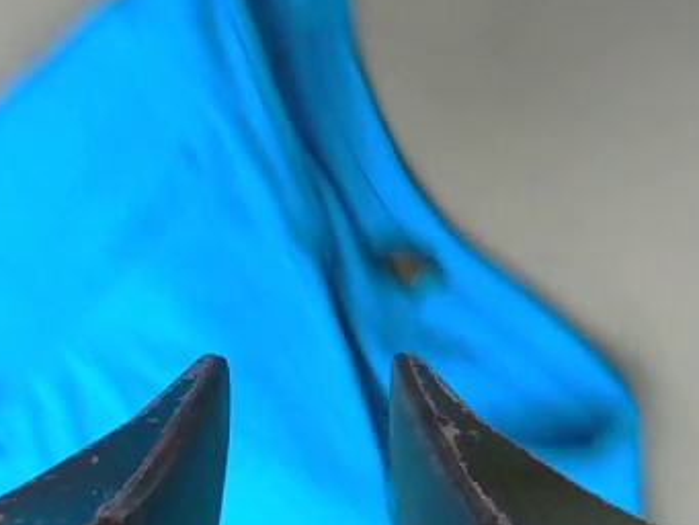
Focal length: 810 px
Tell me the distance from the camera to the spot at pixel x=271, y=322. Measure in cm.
25.8 centimetres
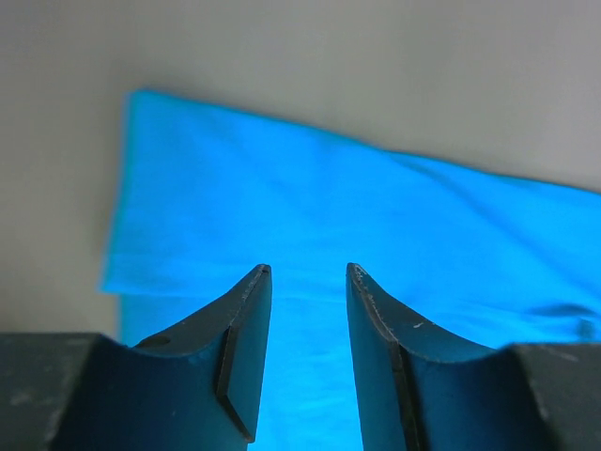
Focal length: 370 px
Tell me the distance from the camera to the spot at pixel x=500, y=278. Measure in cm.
28.3 centimetres
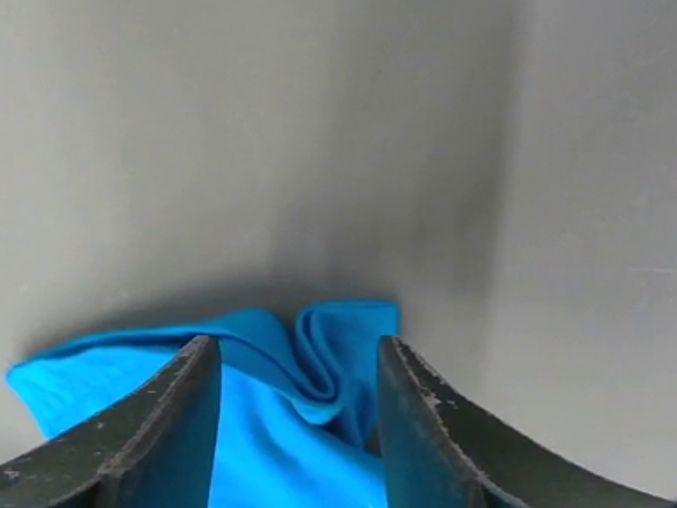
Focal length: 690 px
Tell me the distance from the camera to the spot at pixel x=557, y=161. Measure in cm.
14.8 centimetres
